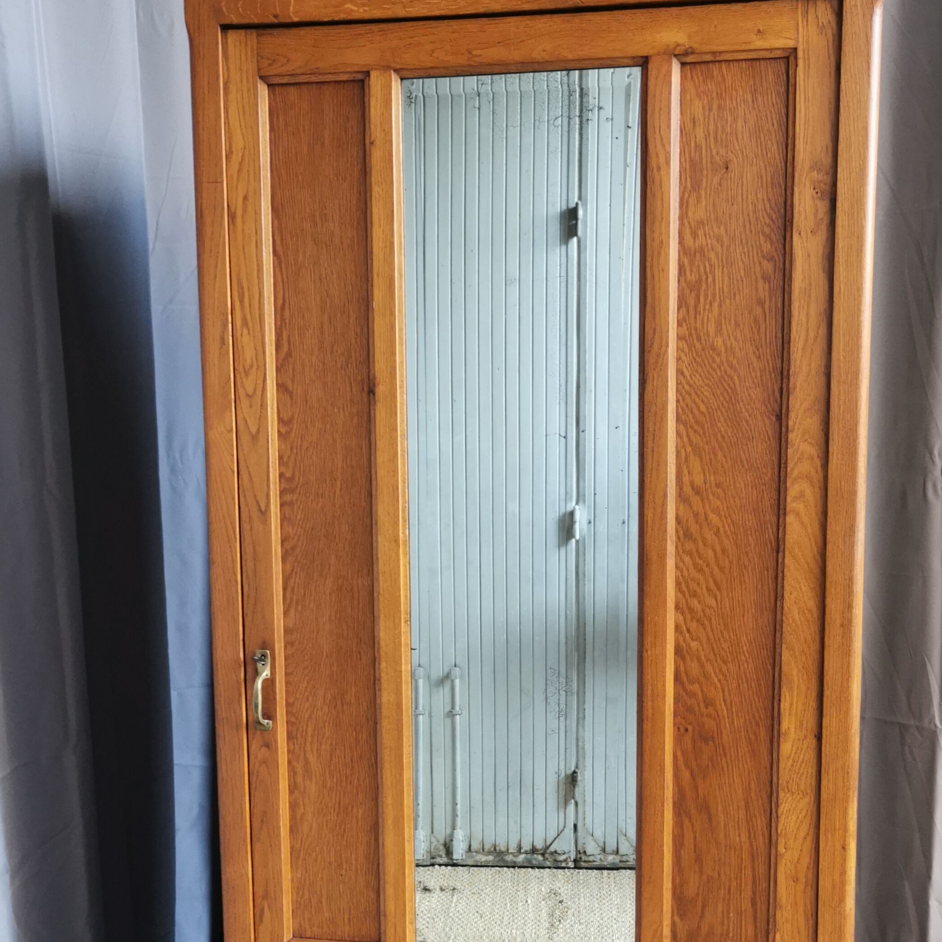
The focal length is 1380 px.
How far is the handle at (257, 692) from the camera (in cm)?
190.8
